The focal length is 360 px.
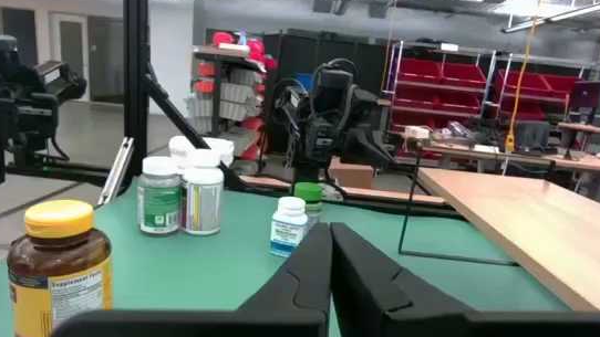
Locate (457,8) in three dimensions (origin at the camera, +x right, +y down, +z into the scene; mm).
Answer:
(1959, -1993, 4479)

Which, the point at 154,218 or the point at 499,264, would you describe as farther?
the point at 499,264

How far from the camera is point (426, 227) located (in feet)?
2.293

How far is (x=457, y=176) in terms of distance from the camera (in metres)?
0.503

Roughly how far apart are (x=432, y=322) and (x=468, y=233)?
72.8 cm

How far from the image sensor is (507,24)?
4566mm

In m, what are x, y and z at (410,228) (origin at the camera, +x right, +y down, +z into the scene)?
(0.210, 0.115, 0.683)

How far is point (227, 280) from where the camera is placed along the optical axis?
0.446m

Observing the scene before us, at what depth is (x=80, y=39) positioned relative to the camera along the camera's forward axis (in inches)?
164.63

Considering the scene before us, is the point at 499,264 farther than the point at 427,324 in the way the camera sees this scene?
Yes

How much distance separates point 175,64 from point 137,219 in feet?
15.173

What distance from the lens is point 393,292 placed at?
0.063 m

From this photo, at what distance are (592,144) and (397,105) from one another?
1.724 meters

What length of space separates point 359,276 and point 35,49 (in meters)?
5.311

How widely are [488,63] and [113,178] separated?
14.592 feet

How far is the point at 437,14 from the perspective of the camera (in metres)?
4.615

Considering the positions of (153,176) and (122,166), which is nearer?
(153,176)

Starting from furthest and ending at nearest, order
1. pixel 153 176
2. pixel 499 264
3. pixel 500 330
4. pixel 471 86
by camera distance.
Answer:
pixel 471 86 > pixel 499 264 > pixel 153 176 > pixel 500 330

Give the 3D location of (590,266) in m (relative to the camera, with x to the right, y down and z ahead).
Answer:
(0.214, 0.073, 0.263)

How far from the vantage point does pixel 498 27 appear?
15.092ft

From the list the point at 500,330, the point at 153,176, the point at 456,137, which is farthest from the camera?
the point at 456,137

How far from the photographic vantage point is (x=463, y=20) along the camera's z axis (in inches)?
181.51

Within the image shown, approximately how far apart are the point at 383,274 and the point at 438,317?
29mm
